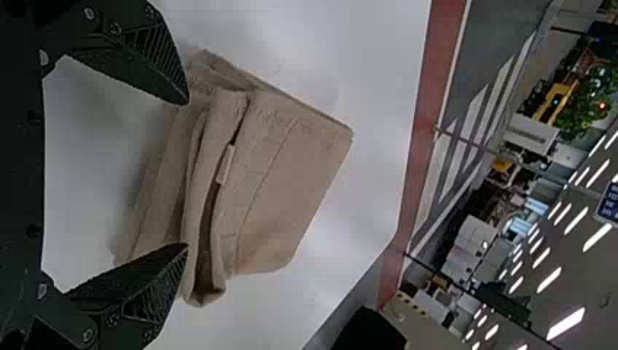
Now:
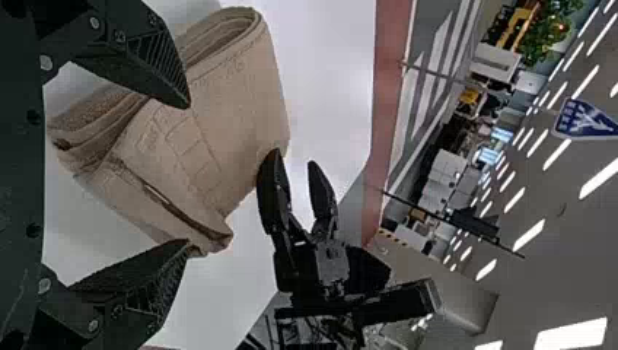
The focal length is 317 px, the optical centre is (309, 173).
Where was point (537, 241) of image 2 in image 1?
[574, 333]
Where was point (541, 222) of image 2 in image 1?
[580, 311]
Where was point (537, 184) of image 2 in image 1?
[575, 265]
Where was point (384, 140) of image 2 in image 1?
[410, 201]
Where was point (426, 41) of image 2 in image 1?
[460, 108]
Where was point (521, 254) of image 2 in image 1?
[555, 345]
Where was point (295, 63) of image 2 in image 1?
hidden
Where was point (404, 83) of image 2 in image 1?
[435, 148]
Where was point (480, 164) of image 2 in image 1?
[511, 234]
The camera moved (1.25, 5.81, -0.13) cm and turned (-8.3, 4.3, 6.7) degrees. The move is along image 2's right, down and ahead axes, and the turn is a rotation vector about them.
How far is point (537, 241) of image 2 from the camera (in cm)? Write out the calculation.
Match in image 1: (574, 333)
Lens distortion: small
With the camera's turn undone = (574, 333) rotated by (8.3, -4.3, -6.7) degrees = (536, 245)
Parallax in y = 245 - 241 = 4 px, too small to triangulate
Estimated depth: about 446.8 cm
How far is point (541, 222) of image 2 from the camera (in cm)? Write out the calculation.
Match in image 1: (580, 311)
Lens distortion: small
With the camera's turn undone = (580, 311) rotated by (8.3, -4.3, -6.7) degrees = (541, 226)
Parallax in y = 226 - 222 = 4 px, too small to triangulate
Estimated depth: about 465.8 cm
